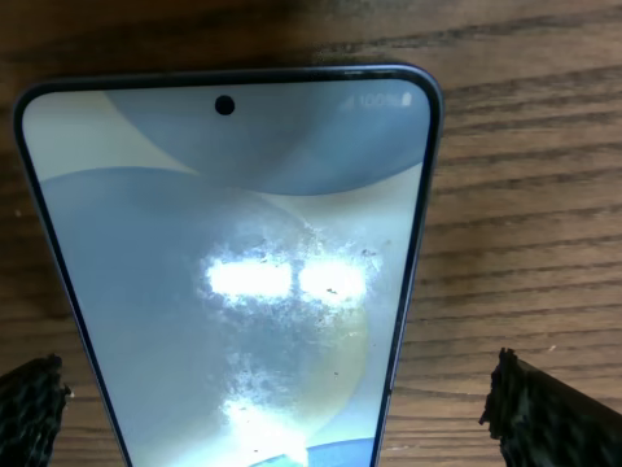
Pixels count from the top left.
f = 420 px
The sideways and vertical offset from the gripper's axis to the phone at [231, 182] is 0.5 centimeters to the left and 4.5 centimeters up.
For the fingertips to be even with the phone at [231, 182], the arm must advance 0.6 centimeters.
